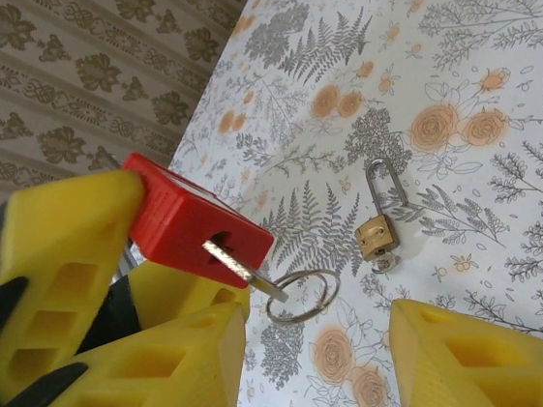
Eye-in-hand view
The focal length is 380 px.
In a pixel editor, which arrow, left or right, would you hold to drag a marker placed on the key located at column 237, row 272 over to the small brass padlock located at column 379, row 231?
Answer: right
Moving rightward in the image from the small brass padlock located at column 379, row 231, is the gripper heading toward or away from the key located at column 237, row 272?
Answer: away from
